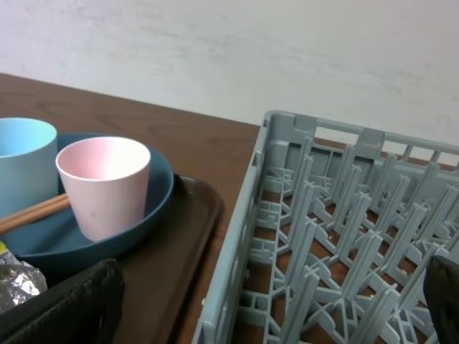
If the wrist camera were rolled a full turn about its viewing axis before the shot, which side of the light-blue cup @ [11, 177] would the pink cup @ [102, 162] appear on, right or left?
right
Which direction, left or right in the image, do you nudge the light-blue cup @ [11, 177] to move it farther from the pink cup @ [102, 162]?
left
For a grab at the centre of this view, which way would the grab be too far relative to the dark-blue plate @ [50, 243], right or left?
right
